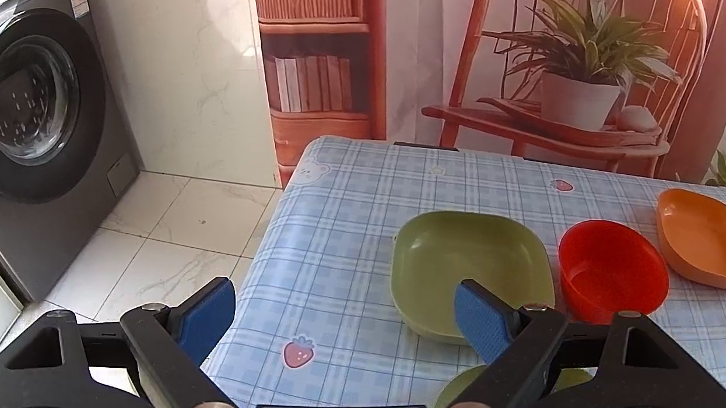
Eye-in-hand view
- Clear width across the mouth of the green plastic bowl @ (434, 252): 14.5 centimetres
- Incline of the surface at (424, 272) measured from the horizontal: 19 degrees
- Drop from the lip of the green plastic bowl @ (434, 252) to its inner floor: 2.8 centimetres
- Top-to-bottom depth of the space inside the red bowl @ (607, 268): 4.4 centimetres
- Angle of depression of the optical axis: 40 degrees
